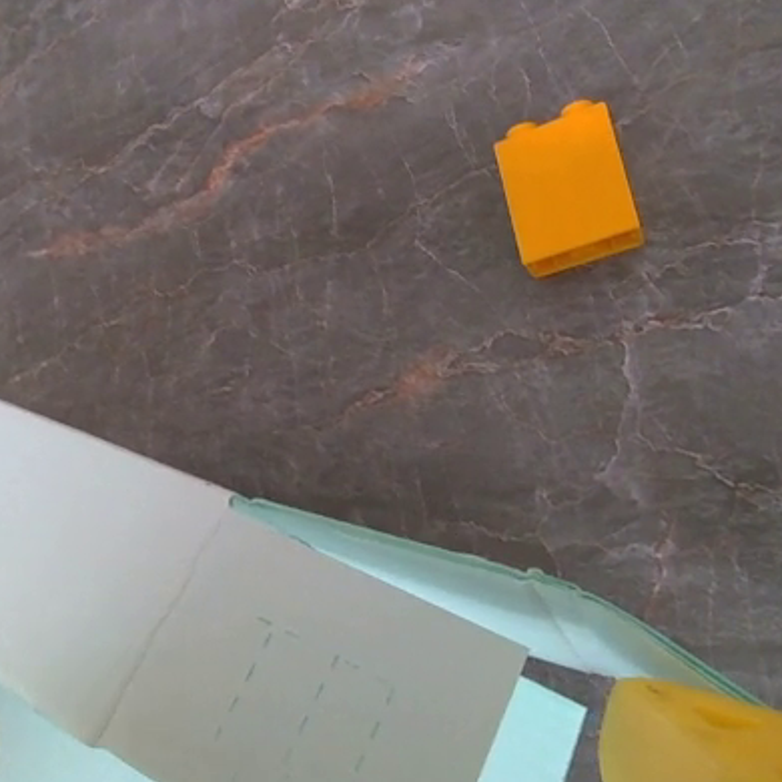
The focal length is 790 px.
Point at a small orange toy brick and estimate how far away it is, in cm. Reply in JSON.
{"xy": [568, 189], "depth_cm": 21.5}
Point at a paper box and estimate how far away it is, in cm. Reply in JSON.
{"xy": [149, 608], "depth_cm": 10.8}
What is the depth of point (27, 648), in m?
0.111
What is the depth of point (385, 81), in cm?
26.3
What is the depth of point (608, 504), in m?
0.217
